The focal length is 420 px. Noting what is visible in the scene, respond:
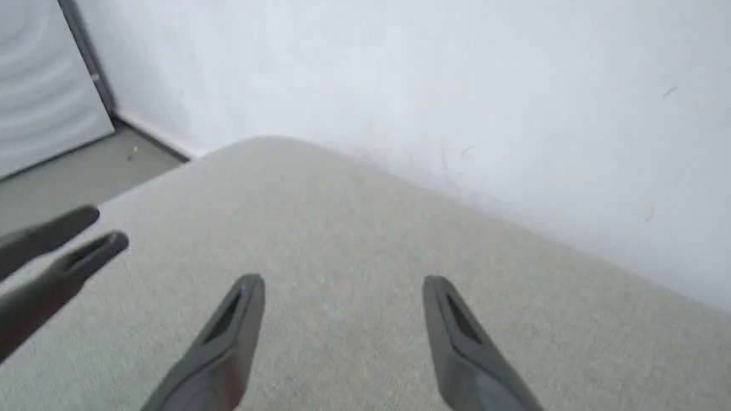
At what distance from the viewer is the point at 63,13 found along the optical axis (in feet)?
4.387

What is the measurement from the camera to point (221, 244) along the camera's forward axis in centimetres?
40.1

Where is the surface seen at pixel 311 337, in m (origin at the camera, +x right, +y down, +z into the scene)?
(-0.040, 0.099, 0.304)

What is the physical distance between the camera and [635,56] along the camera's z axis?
0.399 m

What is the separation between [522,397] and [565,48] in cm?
44.7

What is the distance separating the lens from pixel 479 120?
54.4cm

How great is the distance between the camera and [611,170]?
464 millimetres

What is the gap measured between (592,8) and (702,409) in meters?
0.344

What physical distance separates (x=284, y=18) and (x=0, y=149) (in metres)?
1.320

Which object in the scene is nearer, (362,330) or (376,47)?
(362,330)

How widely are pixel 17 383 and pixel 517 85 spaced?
550 mm

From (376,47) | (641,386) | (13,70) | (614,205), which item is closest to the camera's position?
(641,386)

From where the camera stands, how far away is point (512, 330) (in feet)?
1.025

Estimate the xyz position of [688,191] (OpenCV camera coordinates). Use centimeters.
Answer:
(31.8, -1.4, 42.1)

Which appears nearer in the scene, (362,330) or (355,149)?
(362,330)

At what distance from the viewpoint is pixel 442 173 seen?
0.625 metres

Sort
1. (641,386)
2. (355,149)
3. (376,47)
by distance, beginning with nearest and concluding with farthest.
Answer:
1. (641,386)
2. (376,47)
3. (355,149)

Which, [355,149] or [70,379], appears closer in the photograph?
[70,379]

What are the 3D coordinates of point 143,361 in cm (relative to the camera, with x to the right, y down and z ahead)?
(-16.5, 11.7, 29.5)

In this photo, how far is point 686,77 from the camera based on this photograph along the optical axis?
379mm

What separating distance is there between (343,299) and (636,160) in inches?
13.27

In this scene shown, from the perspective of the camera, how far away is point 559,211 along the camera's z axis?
528mm

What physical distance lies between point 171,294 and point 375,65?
0.423 meters
